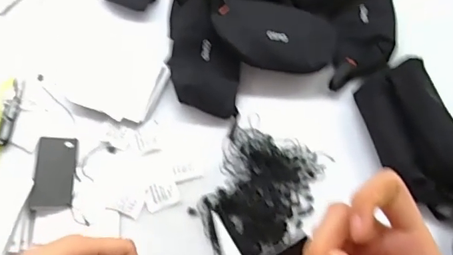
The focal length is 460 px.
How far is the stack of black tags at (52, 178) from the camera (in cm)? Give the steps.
Edge pixels: (57, 137), (49, 208)
Real span ≈ 9.1 cm
Span in pixels = √((57 - 49)² + (208 - 137)²) = 71 px
Distance from the camera = focal length × real span / span in pixels = 460 × 9.1 / 71 = 59.0 cm
